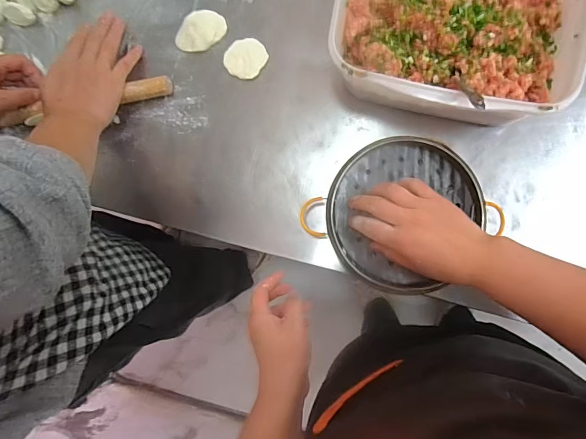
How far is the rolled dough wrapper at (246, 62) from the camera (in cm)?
52.0
